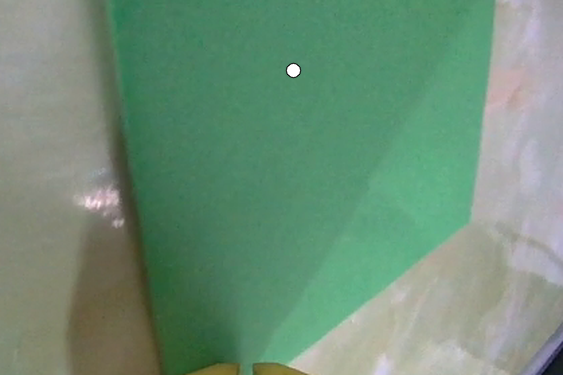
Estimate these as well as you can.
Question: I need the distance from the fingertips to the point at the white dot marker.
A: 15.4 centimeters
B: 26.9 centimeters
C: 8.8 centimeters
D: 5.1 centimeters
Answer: D

